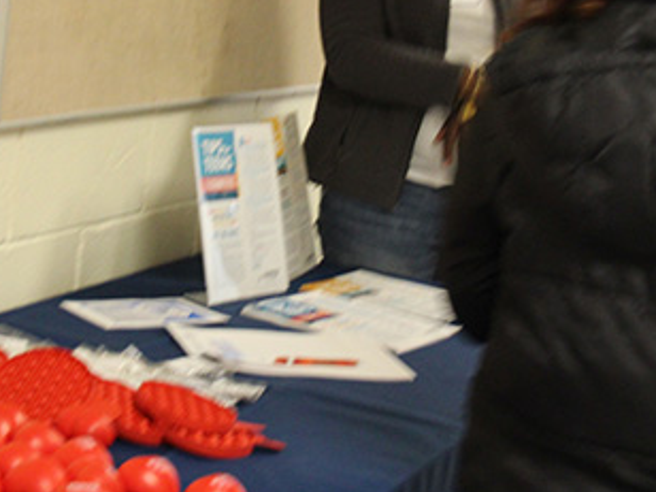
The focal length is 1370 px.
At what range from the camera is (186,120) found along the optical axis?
102 inches

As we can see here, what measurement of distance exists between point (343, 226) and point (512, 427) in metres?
1.32

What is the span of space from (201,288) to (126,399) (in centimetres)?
75

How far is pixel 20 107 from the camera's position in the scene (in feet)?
6.85

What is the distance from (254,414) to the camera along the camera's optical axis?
184cm

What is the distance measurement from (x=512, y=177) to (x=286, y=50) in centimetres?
158

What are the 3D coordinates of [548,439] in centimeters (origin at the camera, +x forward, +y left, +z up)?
(135, -21, -19)

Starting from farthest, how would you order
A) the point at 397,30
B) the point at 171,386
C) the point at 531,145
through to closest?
1. the point at 397,30
2. the point at 171,386
3. the point at 531,145

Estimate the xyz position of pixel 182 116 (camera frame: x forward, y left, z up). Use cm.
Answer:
(258, 28, 25)

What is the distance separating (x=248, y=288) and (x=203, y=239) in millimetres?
149

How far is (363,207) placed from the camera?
2.65 meters

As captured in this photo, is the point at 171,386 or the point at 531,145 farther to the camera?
the point at 171,386

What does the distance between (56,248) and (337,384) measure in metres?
0.57

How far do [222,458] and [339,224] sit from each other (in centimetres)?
107

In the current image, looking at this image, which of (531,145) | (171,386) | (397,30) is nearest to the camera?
(531,145)

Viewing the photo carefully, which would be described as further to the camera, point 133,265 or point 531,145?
point 133,265

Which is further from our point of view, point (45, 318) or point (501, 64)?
point (45, 318)

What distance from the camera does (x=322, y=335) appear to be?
7.21 ft

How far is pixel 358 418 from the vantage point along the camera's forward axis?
6.18 ft

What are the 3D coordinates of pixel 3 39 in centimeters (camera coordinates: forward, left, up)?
(202, 49, 31)

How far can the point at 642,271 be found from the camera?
4.19 feet

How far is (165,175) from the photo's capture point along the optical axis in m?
2.56

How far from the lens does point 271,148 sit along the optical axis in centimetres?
247
